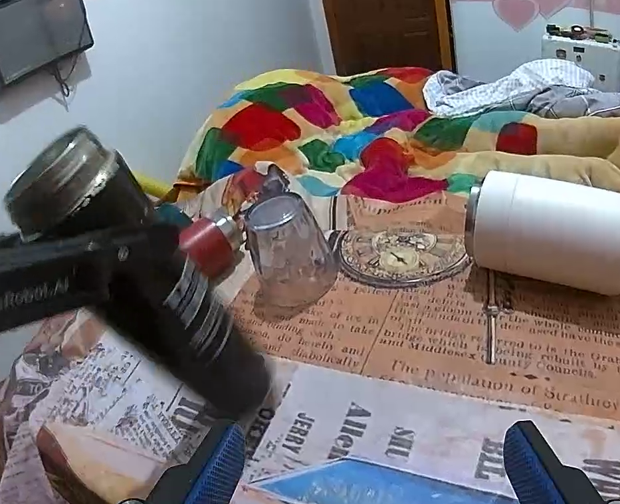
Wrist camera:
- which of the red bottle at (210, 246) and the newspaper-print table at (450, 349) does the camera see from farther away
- The red bottle.
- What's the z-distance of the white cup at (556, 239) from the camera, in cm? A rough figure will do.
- Roughly 26 centimeters.
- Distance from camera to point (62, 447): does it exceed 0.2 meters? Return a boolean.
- True
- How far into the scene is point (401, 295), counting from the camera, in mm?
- Roughly 340 millimeters.
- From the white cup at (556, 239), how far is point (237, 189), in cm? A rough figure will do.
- Roughly 56 centimeters.
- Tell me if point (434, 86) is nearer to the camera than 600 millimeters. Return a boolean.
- False
